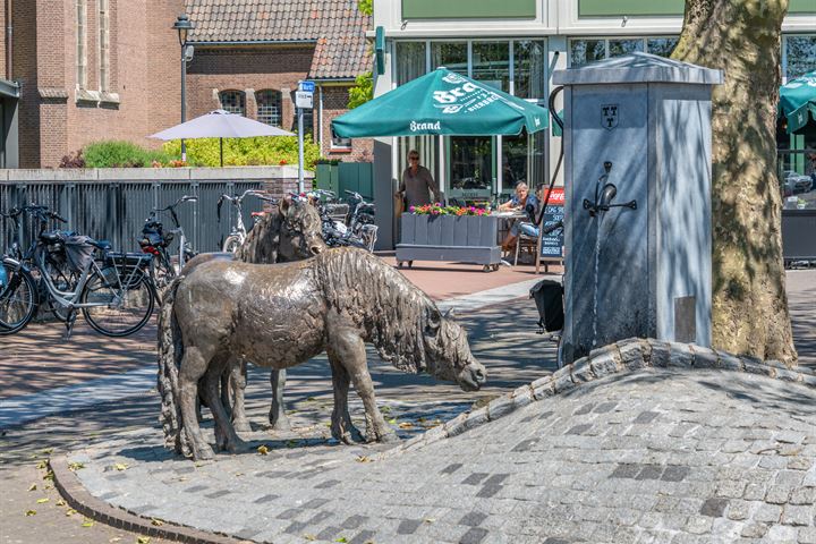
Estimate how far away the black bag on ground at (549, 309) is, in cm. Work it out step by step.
Opposite edges: (547, 279), (547, 332)
True size ≈ 36.1 cm
Size in the image = 332 - 279 = 53 px
Focal length ≈ 1550 px
Depth = focal length × true size / size in the image = 1550 × 36.1 / 53 = 1055.8 cm
